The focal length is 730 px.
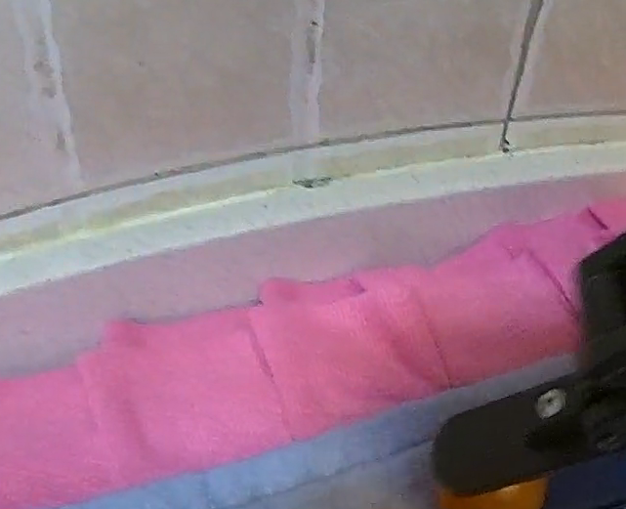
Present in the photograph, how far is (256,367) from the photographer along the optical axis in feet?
0.66

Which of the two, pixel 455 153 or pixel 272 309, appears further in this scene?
pixel 455 153

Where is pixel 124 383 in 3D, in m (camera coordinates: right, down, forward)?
(-0.053, 0.034, 0.197)

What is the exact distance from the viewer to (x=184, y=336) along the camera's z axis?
21.7 centimetres

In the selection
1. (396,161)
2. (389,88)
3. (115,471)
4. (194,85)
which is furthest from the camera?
(396,161)

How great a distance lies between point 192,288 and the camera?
22.9 centimetres

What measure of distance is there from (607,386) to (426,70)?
0.14 meters

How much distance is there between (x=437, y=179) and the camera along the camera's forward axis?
246 millimetres

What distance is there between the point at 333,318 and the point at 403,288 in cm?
2.4

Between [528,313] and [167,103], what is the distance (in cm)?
12.6

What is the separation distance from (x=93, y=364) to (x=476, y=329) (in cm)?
11.3

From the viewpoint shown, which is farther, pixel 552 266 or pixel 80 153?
pixel 552 266

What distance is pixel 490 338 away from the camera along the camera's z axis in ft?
0.69

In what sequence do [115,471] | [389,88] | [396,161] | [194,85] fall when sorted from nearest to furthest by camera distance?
1. [115,471]
2. [194,85]
3. [389,88]
4. [396,161]

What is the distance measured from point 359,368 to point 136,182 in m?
0.09

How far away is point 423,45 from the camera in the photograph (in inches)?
8.61

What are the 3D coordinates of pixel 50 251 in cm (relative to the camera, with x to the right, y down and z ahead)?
(-8.0, -0.4, 21.2)

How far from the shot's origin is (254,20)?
19.5 cm

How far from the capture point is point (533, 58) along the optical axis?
0.771 feet

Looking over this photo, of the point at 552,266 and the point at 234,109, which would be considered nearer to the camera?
the point at 234,109

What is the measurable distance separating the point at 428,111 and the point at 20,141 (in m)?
0.13

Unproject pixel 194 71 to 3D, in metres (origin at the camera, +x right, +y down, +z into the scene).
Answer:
(-0.033, -0.052, 0.200)

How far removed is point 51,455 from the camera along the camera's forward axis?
176 mm
